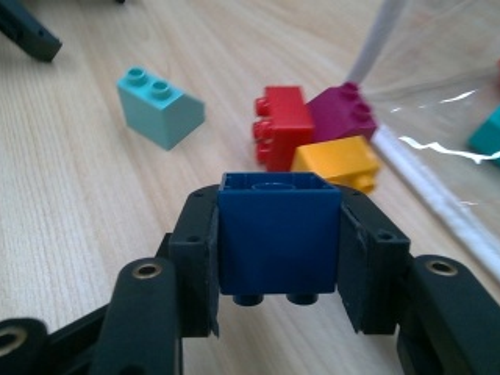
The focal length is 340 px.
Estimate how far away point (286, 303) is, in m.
0.14
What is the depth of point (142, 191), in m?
0.17
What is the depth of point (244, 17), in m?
0.27
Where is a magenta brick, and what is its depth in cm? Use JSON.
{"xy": [341, 113], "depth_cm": 16.8}
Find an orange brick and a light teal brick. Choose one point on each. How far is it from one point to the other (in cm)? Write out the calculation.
Orange brick: at (338, 163), depth ≈ 14.3 cm
Light teal brick: at (157, 107), depth ≈ 16.0 cm
Offset in the image plane ≈ 8.5 cm
Depth offset = 16.0 − 14.3 = 1.7 cm
Distance = √(offset in the image plane² + depth offset²) = √(8.5² + 1.7²) = 8.7 cm
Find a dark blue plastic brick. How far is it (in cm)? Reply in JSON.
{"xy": [278, 235], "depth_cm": 8.5}
